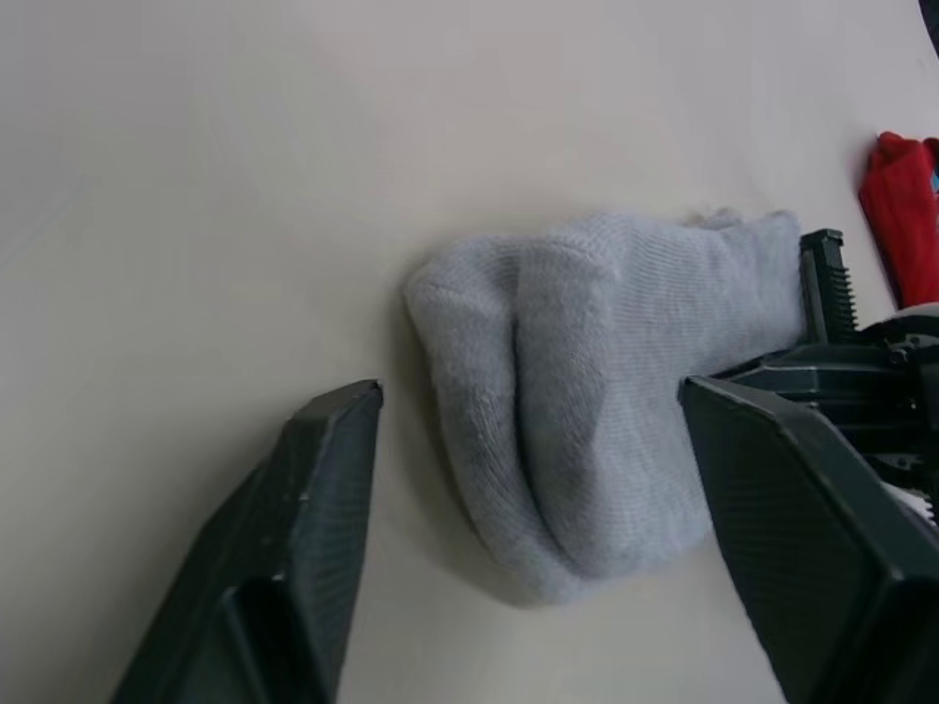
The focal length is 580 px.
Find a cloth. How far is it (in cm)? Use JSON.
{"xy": [562, 336], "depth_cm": 10.3}
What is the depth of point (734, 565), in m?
0.09
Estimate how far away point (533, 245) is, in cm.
10.5
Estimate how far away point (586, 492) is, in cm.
10.0
